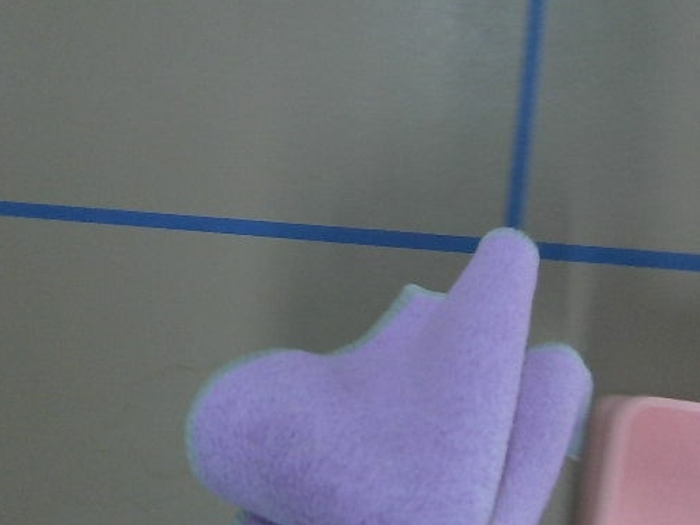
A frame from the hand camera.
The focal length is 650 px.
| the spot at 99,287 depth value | 17.2 in. |
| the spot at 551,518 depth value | 14.6 in. |
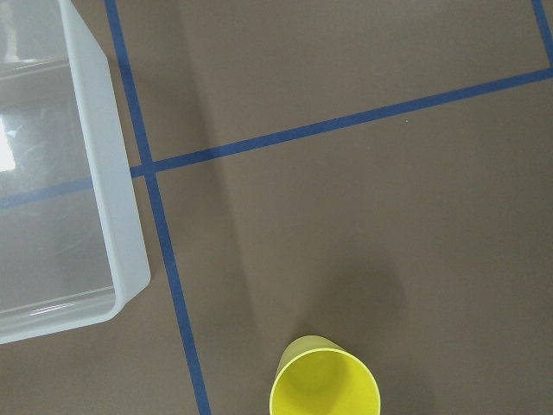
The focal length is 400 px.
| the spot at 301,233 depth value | 14.5 in. |
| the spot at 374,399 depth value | 11.1 in. |
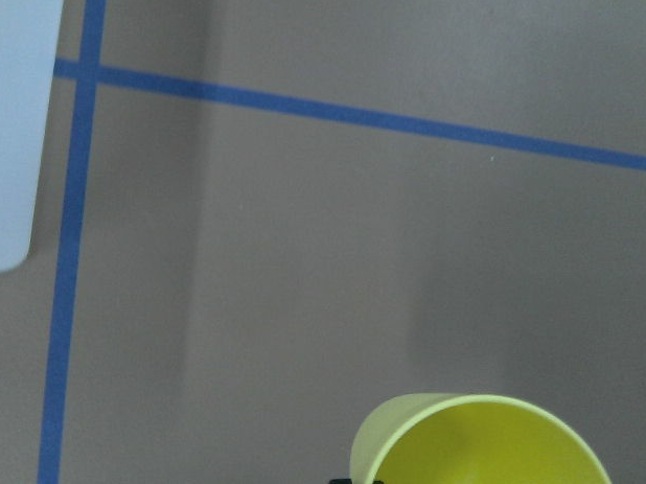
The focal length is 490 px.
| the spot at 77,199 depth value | 9.4 in. |
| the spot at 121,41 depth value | 9.7 in. |
